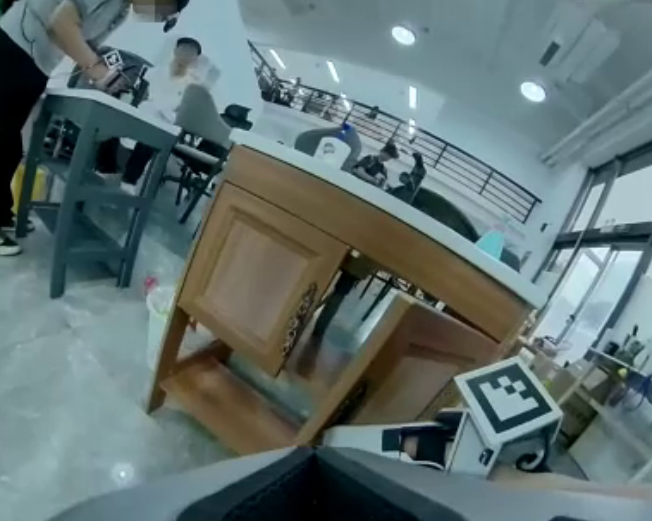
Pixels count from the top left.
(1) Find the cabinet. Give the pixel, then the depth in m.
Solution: (262, 288), 0.458 m
